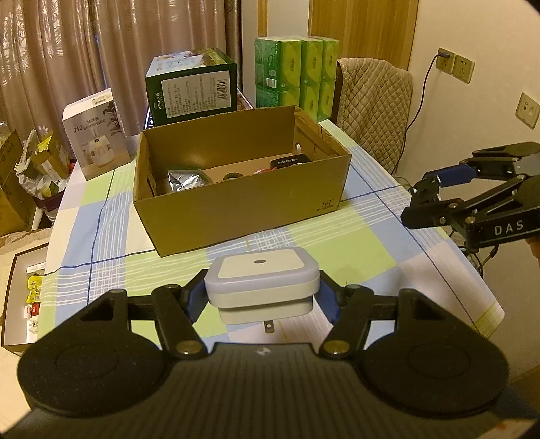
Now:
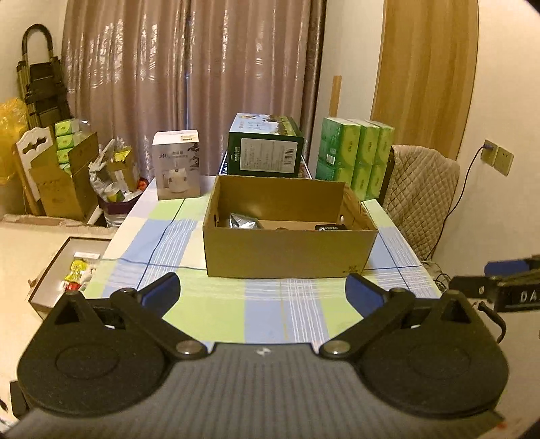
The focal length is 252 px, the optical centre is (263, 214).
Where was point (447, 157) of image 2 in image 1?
[398, 67]
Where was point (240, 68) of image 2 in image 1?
[153, 14]
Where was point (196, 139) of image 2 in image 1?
[111, 98]
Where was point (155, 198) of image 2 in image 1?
[83, 180]
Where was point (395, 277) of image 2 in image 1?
[375, 204]
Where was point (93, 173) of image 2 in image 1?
[21, 174]
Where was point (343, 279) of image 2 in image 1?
[320, 218]
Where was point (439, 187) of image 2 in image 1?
[394, 98]
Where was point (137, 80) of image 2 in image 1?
[46, 60]
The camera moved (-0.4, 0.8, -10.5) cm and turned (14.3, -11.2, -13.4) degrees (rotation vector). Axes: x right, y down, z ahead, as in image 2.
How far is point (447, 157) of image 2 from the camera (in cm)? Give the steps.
Same point in image 1: (398, 67)
Lens distortion: too large to triangulate
Depth by eye ≈ 87.4 cm
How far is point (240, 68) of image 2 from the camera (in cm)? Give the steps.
Same point in image 1: (153, 14)
Lens distortion: too large to triangulate
Depth by eye ≈ 141.8 cm
